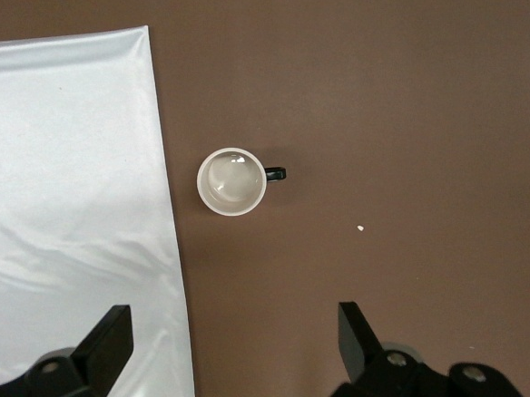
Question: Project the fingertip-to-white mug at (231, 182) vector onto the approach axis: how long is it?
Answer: roughly 408mm

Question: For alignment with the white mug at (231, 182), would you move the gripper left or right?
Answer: left

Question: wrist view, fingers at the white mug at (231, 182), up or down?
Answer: up

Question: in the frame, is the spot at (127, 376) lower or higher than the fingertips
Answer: lower

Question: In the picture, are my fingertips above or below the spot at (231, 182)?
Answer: below

